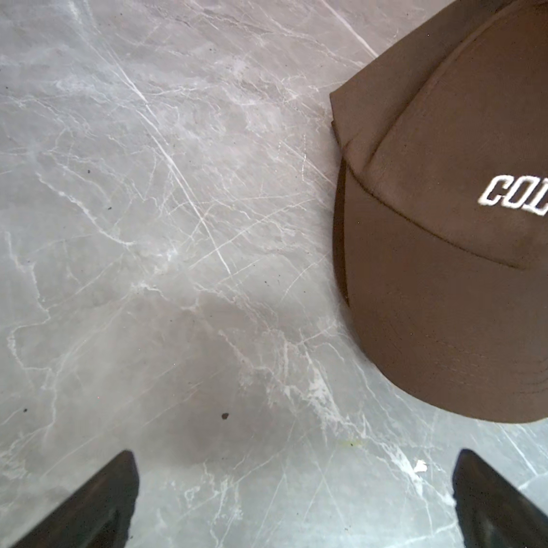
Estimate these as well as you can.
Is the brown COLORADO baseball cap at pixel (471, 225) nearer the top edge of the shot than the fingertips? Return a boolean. True.
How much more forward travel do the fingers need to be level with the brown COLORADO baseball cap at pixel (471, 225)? Counting only the direction the gripper points, the brown COLORADO baseball cap is ahead of the jaw tips by 111 millimeters.
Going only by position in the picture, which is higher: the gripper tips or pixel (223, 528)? The gripper tips are higher in the picture.
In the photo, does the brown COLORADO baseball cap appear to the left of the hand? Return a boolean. False
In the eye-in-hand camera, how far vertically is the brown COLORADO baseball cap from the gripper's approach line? In the tool frame, the up-or-down offset from the tool line to the brown COLORADO baseball cap is 34 millimeters up.
